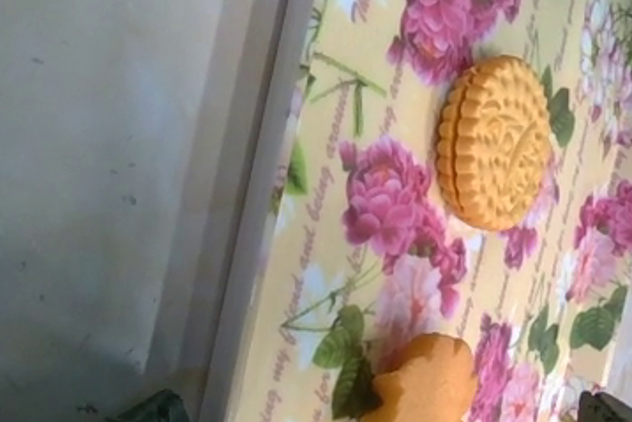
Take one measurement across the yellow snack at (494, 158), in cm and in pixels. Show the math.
Real span ≈ 4.6 cm
Opposite edges: (494, 59), (494, 230)
Apparent span = 230 − 59 = 171 px
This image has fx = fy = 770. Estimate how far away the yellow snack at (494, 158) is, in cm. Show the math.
Depth = focal length × real span ÷ apparent span = 770 × 4.6 ÷ 171 = 20.7 cm
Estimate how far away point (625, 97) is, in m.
0.311
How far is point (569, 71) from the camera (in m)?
0.261
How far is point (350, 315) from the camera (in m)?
0.190
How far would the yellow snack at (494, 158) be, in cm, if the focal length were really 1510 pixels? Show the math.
Depth = focal length × real span ÷ apparent span = 1510 × 4.6 ÷ 171 = 40.6 cm
